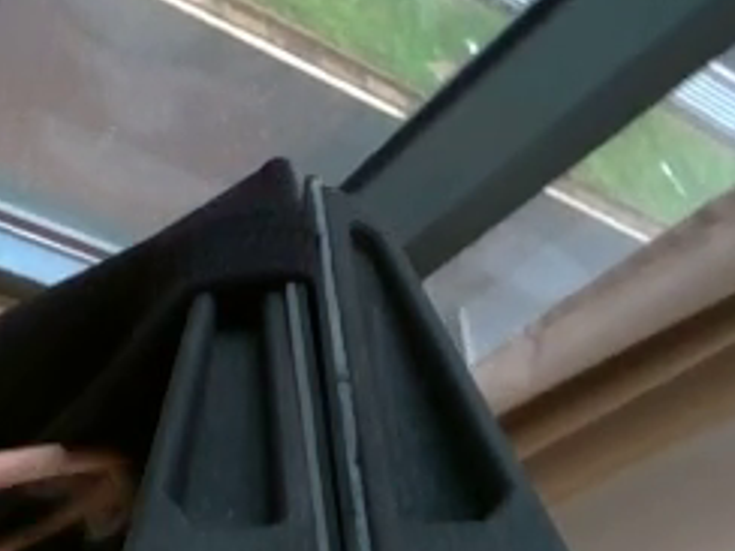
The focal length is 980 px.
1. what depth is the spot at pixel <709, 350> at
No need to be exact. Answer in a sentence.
The camera sees the spot at pixel <709, 350> at a depth of 1100 mm.
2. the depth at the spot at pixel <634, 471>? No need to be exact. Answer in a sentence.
The spot at pixel <634, 471> lies at roughly 1237 mm from the camera.
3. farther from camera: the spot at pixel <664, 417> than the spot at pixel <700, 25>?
Yes
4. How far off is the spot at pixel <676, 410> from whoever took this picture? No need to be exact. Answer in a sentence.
The spot at pixel <676, 410> appears at a camera distance of 1167 mm.
